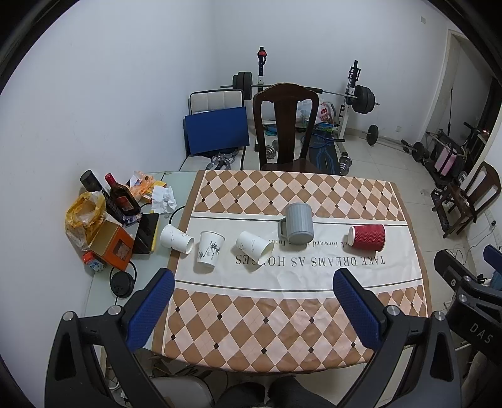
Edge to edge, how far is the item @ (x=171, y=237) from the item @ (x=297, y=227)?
26 cm
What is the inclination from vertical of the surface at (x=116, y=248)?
1 degree
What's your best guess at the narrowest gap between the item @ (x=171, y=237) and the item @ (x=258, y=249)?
13 cm
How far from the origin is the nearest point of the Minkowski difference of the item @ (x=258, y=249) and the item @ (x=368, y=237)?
24 cm
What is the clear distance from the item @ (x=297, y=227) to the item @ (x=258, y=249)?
4 cm
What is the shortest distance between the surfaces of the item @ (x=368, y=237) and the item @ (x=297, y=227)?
13 cm
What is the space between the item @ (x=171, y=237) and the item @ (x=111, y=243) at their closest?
11 cm
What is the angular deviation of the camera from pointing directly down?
39 degrees
